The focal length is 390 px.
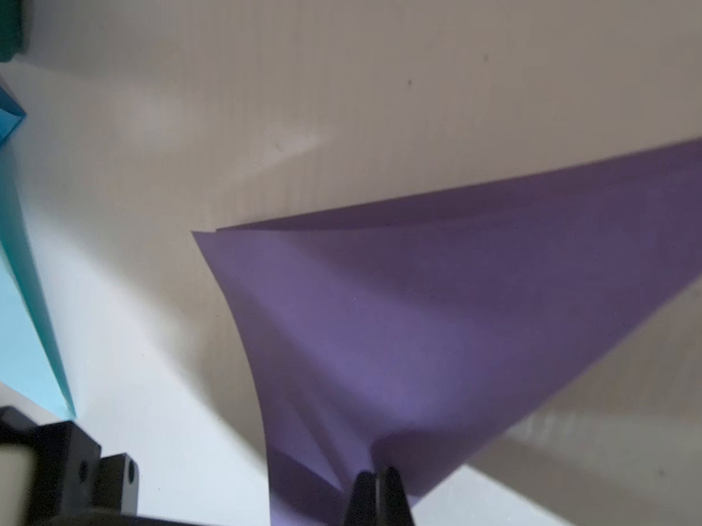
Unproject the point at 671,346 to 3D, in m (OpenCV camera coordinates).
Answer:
(0.058, 0.014, 0.066)

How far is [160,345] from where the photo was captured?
0.167 m

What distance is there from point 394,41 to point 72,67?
0.424ft

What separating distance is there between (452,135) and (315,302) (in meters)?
0.056

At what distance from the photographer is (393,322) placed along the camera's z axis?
3.81 inches

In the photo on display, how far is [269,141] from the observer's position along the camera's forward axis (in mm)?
101

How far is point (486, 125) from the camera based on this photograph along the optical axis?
7.2cm

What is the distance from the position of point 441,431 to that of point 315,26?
9.5 centimetres

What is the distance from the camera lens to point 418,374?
0.319ft

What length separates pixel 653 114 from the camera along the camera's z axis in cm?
5.9

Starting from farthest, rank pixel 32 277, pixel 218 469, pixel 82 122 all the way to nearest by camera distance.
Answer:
pixel 32 277 → pixel 218 469 → pixel 82 122

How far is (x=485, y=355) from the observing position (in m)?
0.086

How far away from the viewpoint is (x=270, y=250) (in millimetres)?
113

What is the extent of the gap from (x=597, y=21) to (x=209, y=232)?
108 mm

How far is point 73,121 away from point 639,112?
0.179 meters

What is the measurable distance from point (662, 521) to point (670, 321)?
0.132 ft

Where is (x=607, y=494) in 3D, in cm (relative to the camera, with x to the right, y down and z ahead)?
(5.5, 4.6, 7.8)

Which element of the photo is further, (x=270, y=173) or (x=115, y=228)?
(x=115, y=228)

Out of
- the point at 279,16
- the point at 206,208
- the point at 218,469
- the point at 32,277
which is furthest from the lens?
the point at 32,277

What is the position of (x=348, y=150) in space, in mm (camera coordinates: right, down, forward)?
(0, -24, 89)

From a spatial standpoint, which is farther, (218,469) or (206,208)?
(218,469)

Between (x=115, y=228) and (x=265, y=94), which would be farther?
(x=115, y=228)

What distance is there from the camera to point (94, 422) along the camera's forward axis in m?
0.237
